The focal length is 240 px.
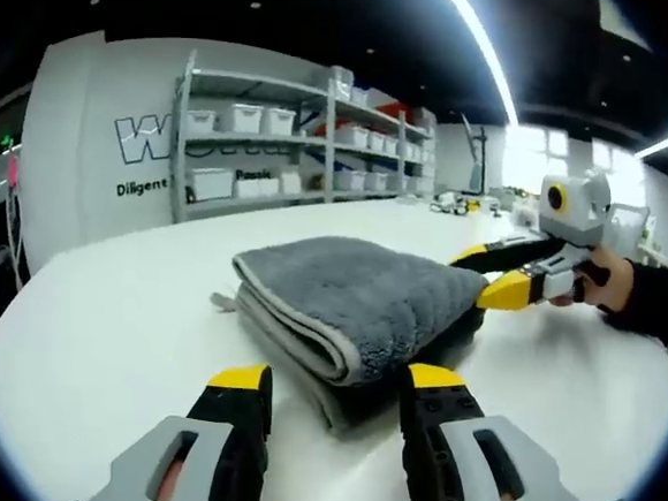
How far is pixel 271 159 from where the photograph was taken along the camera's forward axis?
2.495 metres

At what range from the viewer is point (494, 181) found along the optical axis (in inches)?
166.74

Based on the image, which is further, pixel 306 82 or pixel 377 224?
pixel 306 82

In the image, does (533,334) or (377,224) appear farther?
(377,224)

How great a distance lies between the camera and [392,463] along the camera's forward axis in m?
0.087

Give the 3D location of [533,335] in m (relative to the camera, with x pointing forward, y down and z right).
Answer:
(0.179, 0.086, 0.208)

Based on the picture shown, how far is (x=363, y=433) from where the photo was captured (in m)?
0.108

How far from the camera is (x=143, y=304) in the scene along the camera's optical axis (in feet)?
0.714

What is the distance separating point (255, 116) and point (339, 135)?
4.111 ft

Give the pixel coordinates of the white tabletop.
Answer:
(109, 328)

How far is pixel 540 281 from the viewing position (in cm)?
15.6

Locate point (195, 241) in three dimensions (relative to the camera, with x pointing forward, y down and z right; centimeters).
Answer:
(48.3, -2.3, -30.8)

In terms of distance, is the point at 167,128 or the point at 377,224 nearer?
the point at 377,224

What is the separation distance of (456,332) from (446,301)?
5.5 cm

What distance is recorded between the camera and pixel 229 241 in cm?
48.3

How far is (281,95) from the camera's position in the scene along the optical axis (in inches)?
82.13

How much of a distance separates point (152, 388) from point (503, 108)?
5.581m

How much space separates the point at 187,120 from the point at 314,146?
1.471 meters
